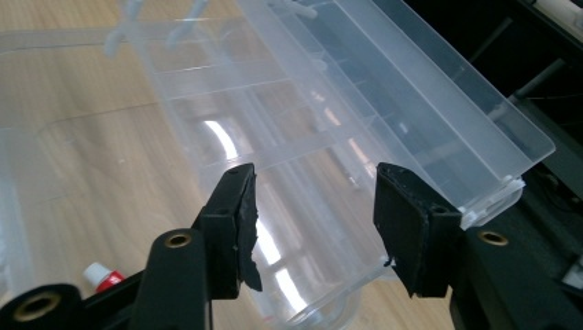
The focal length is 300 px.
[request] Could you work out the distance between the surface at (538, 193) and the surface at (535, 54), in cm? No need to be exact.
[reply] Roughly 73 cm
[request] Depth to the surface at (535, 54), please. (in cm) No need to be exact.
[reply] Roughly 154 cm
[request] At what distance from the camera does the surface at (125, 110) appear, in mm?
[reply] Roughly 353 mm
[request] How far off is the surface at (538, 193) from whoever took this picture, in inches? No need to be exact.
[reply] Roughly 63 in
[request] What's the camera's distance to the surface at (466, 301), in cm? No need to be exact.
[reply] Roughly 7 cm
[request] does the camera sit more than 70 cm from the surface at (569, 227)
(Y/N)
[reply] Y
